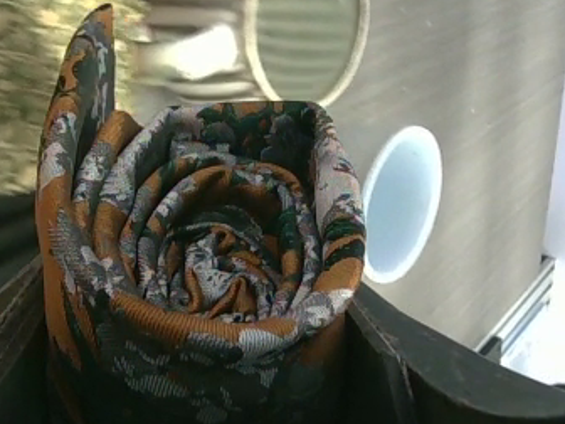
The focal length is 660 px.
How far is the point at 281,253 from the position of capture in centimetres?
11.8

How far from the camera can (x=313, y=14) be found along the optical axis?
0.326m

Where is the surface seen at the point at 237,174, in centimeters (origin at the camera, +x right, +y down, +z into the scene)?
(-0.9, -0.7, 12.5)

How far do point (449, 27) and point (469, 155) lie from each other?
149mm

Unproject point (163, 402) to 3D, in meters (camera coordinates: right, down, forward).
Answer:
(-0.016, 0.026, 0.090)

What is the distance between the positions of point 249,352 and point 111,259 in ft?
0.089

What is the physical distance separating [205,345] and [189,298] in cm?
2.8

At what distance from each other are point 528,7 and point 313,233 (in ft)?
2.231

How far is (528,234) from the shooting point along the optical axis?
90.2 centimetres

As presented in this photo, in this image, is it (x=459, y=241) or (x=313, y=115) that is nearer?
(x=313, y=115)

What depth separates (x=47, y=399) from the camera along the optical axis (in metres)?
0.109

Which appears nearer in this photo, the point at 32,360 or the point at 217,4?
the point at 32,360

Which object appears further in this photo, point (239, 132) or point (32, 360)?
point (239, 132)

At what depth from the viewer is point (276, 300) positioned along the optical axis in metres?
0.108

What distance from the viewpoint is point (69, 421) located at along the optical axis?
0.103 meters

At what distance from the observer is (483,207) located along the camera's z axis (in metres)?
0.742

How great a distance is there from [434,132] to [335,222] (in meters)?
0.510

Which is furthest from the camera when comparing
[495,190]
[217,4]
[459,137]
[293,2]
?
[495,190]

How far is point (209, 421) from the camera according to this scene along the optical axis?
92 mm

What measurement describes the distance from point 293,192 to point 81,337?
4.9cm

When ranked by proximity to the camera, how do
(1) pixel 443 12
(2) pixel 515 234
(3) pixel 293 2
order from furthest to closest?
1. (2) pixel 515 234
2. (1) pixel 443 12
3. (3) pixel 293 2

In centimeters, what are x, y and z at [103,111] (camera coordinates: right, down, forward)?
(-3.4, -1.9, 12.1)

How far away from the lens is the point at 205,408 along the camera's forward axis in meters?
0.090
